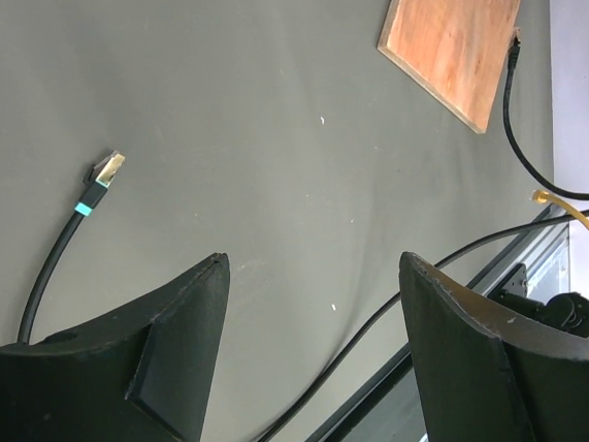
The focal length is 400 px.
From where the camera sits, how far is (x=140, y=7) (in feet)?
0.85

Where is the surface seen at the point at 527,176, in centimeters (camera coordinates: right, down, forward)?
(38.8, -7.5, 65.0)

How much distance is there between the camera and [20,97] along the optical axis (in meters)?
0.23

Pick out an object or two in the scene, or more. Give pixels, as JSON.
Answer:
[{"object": "loose black cable", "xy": [53, 262]}]

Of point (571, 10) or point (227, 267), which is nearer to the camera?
point (227, 267)

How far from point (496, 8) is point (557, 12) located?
209 mm

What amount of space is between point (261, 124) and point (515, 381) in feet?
0.96

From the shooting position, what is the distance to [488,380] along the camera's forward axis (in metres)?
0.07

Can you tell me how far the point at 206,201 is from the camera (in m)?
0.31

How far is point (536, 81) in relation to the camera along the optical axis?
618 mm

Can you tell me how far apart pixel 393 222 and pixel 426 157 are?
0.09 metres

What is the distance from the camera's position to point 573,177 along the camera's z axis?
70.7 centimetres

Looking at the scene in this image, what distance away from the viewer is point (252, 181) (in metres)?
0.33

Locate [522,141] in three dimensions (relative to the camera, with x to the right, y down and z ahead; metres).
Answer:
(0.363, -0.126, 0.620)

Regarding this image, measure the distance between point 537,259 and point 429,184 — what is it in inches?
15.59

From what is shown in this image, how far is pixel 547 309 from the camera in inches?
21.64

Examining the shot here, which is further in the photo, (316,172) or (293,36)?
(316,172)

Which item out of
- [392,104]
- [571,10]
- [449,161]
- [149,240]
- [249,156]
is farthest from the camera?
[571,10]
